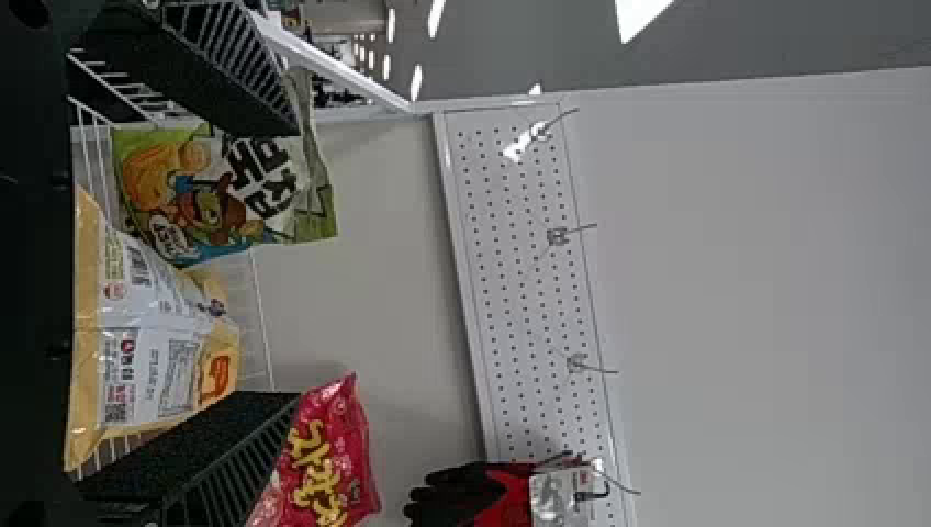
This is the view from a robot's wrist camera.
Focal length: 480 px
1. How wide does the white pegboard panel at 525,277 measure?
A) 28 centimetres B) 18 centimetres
B
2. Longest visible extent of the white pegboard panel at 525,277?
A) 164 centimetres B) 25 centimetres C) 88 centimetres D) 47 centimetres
D
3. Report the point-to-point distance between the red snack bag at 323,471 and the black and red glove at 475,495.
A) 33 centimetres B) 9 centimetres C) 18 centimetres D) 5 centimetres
C
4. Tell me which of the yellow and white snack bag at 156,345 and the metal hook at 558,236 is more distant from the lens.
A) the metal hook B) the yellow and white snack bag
A
